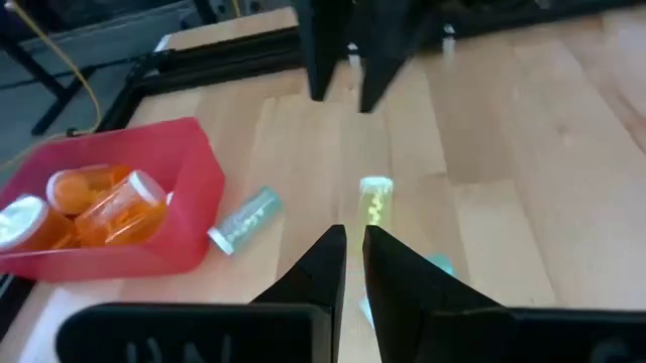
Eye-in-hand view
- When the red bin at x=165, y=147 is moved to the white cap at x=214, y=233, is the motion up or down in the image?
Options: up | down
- down
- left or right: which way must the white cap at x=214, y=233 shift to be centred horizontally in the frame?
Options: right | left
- right
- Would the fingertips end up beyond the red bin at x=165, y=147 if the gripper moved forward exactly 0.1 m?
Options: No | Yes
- No
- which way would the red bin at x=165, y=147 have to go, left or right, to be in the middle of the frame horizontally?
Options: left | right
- right
